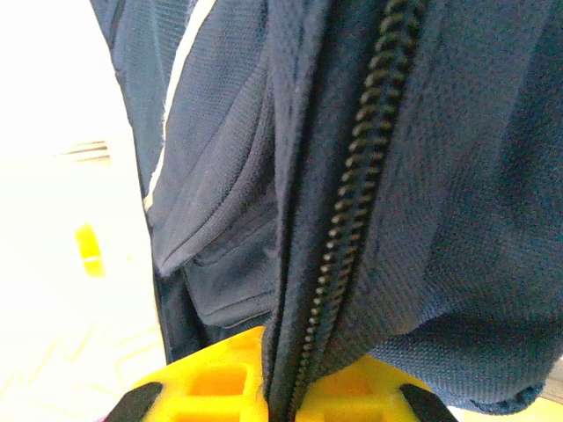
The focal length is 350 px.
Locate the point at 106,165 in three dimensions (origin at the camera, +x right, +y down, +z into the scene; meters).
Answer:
(-0.405, -0.111, 0.796)

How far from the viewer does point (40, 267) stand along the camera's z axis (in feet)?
2.22

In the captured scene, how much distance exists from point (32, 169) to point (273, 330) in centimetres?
84.2

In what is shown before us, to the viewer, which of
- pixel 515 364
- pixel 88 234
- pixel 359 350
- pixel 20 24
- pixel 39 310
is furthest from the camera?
pixel 39 310

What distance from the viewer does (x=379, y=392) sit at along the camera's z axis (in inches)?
2.38

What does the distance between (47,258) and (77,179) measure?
17.9 cm

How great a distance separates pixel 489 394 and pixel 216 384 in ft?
0.23

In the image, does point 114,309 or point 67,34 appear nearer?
point 67,34

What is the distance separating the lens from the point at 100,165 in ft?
2.59

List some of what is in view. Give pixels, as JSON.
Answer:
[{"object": "zipper teeth", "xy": [361, 175]}]

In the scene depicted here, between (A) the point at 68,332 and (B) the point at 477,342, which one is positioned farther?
(A) the point at 68,332

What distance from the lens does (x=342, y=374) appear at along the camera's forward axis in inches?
2.73

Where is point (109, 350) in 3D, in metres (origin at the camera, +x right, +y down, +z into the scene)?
(-0.296, 0.235, 0.592)

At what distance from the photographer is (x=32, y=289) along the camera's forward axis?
66.0 cm

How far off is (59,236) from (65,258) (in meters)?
0.05

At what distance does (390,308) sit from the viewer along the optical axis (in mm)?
65

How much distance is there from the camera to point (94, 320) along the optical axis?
27.81 inches

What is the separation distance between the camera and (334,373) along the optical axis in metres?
0.07
